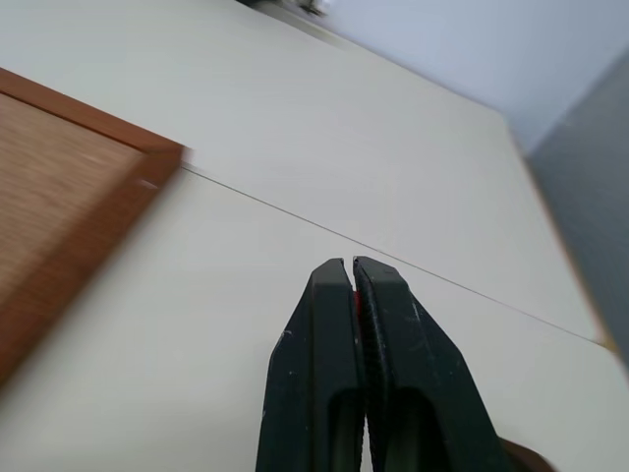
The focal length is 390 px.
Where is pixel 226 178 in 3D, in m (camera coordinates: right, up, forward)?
(-0.053, 0.037, 0.246)

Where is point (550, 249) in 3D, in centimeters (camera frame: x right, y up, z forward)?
(23.0, -1.2, 36.6)

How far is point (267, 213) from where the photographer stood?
24.0cm

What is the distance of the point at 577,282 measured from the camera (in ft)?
1.118

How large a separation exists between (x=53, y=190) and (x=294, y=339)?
6.54 inches

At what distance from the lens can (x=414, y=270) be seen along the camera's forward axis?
0.260m

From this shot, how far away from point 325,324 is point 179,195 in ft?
0.568

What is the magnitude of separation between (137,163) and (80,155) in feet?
0.091

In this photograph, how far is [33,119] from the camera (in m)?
0.205

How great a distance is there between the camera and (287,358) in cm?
6.4

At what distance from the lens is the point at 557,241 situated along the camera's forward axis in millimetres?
386

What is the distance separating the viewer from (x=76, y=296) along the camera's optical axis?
151mm

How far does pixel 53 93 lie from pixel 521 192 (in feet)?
1.455

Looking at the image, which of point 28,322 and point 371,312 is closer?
point 371,312

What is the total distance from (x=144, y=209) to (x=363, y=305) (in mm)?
147

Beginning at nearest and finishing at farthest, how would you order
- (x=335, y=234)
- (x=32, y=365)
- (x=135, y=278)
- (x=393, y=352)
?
(x=393, y=352) → (x=32, y=365) → (x=135, y=278) → (x=335, y=234)

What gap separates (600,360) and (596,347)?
1.1 centimetres

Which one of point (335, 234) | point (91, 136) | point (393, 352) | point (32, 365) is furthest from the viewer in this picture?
point (335, 234)

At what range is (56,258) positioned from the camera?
0.155 meters

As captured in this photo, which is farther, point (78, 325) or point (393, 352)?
point (78, 325)

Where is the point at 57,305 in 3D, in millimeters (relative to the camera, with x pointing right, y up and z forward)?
(-93, -25, 141)

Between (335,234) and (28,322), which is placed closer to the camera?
(28,322)

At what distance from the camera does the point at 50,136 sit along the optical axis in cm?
20.2
